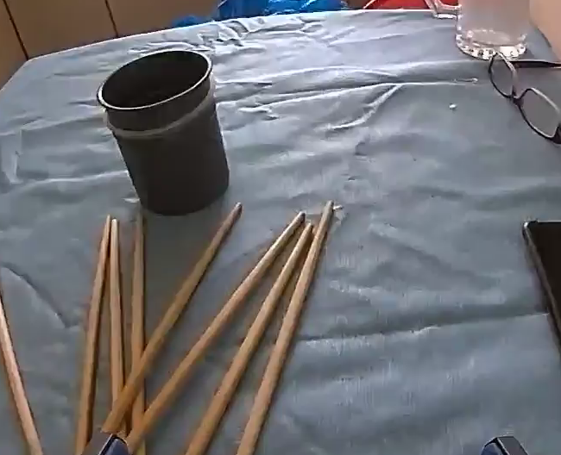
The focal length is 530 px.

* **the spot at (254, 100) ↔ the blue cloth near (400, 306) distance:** 275 millimeters
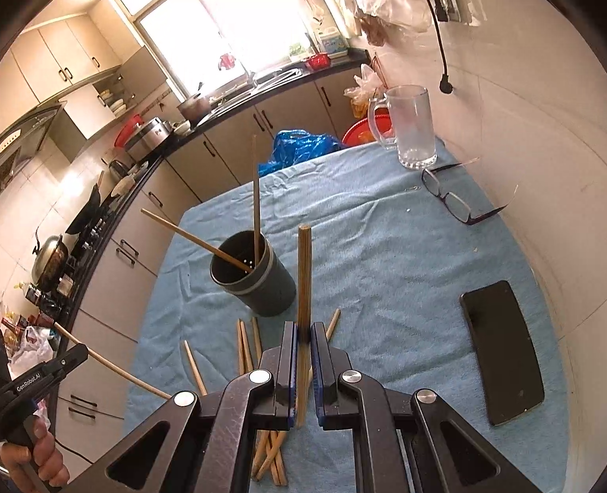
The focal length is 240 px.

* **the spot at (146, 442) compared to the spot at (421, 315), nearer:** the spot at (146, 442)
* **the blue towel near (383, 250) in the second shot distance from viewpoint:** 330 millimeters
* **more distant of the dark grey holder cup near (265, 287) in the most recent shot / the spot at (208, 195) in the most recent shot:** the spot at (208, 195) in the most recent shot
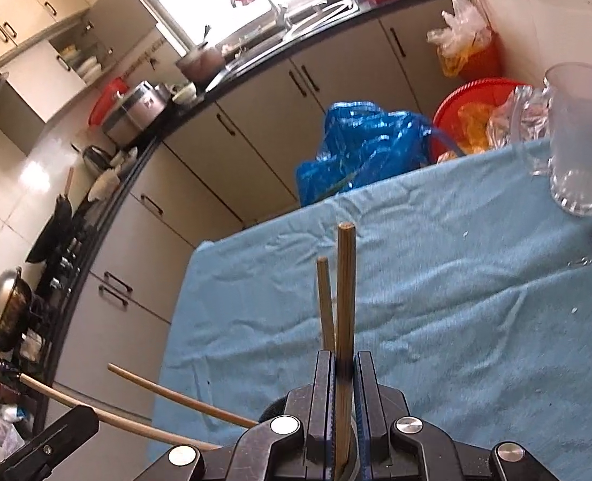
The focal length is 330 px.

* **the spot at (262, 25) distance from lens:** 1522 millimeters
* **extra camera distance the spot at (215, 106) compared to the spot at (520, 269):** 1033 millimeters
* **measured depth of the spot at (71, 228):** 1133 millimeters
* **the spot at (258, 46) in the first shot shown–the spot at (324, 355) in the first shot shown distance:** 418 millimeters
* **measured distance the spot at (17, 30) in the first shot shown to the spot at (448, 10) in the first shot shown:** 1536 millimeters
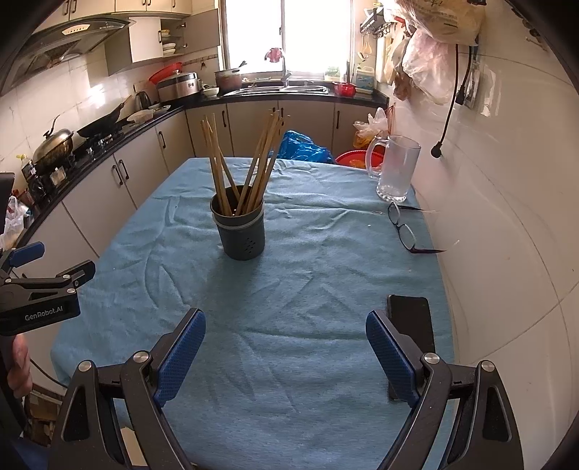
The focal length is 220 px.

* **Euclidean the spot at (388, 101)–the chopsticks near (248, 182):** 1287 millimeters
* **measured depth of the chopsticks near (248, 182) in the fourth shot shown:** 325 millimeters
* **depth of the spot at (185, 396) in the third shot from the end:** 61 millimeters
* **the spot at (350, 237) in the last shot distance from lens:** 404 millimeters
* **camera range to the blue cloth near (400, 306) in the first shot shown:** 308 millimeters
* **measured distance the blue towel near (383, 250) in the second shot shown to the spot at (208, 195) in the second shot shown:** 1619 millimeters
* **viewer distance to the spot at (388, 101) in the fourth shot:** 1043 millimeters
